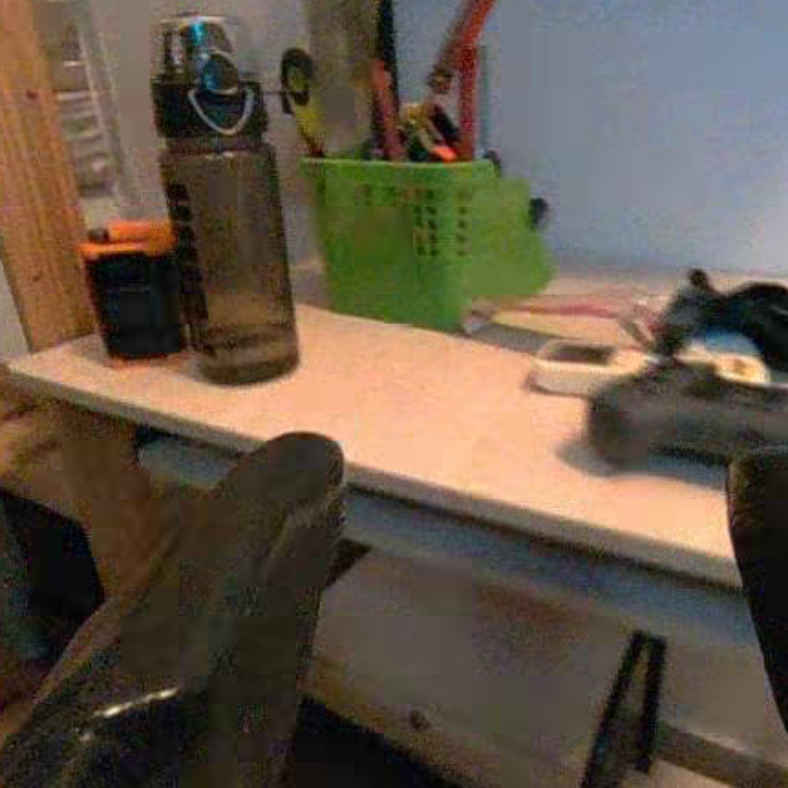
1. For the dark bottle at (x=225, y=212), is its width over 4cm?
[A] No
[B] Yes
B
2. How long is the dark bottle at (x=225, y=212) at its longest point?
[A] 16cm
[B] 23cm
B
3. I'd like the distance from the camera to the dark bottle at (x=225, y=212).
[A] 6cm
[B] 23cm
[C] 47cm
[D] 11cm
C
